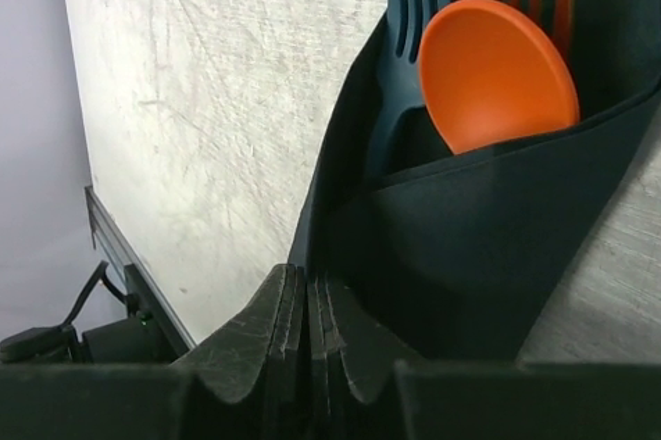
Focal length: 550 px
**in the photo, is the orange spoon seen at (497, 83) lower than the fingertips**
no

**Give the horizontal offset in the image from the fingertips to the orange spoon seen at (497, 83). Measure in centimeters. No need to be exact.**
4 right

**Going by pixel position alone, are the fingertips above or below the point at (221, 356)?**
above

